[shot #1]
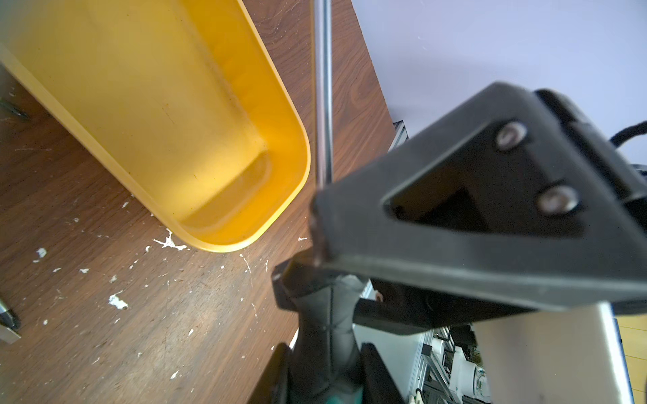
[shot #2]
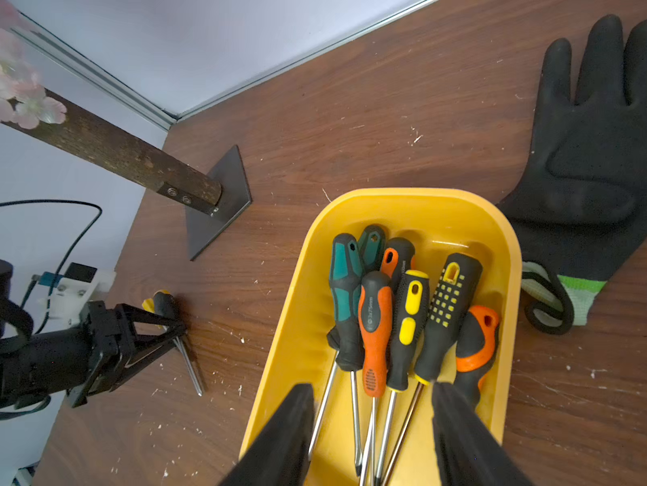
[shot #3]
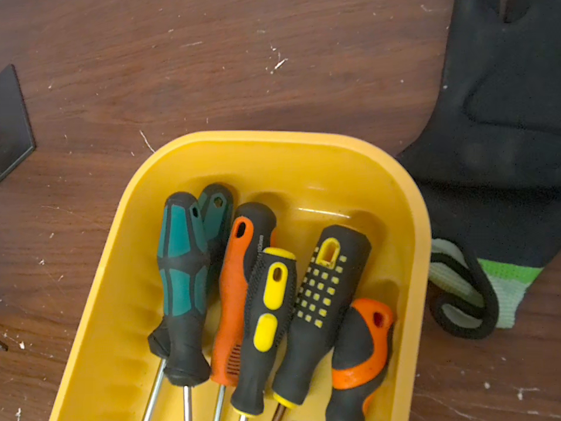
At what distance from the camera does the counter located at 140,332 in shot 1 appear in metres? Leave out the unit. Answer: 0.193
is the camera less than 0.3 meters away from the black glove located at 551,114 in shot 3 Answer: yes
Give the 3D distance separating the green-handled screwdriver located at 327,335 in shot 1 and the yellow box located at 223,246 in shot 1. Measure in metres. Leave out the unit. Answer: 0.146
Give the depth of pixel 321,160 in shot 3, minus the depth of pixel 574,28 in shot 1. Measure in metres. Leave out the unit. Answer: -0.163
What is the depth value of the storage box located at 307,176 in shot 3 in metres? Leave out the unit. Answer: 0.230
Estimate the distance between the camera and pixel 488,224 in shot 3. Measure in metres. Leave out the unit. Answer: 0.227
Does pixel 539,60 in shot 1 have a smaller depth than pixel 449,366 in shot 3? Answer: no
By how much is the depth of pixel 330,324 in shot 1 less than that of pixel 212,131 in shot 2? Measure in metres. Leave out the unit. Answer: 0.550
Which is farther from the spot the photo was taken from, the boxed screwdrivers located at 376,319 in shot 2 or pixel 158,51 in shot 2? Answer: pixel 158,51 in shot 2
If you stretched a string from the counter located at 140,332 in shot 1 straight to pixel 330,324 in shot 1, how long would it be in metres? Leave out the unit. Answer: 0.212
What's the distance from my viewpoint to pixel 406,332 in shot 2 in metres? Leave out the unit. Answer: 0.193
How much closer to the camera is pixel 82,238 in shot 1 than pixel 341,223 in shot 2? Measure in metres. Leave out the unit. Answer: 0.079
